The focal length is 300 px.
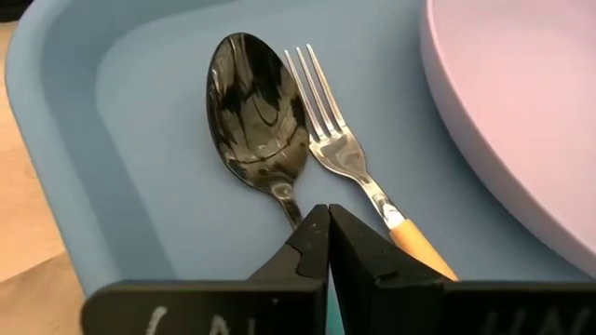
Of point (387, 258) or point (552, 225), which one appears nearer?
point (387, 258)

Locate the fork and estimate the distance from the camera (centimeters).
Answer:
[346, 153], 13.6 centimeters

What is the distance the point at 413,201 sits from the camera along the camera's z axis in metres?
0.140

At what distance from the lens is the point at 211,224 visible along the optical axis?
0.120 metres

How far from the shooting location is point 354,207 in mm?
131

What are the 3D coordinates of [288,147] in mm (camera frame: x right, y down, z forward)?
(-5, -10, 128)

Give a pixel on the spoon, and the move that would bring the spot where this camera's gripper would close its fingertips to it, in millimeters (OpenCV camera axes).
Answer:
(259, 111), offset (-28, -44, 18)

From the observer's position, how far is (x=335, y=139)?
5.46 inches

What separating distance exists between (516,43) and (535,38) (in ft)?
0.061

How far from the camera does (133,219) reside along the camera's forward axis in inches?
4.24

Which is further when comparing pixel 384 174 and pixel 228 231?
pixel 384 174

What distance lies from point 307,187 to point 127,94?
91mm

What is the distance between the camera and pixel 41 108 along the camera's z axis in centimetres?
10.5

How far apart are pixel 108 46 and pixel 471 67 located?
0.194 meters

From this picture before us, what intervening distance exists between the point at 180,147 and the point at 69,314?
0.070 m

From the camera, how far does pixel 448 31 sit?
0.583 ft

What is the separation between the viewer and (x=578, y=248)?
4.31 inches

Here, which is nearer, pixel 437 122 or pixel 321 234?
pixel 321 234

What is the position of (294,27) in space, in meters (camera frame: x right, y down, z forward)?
(-0.003, -0.081, 0.170)
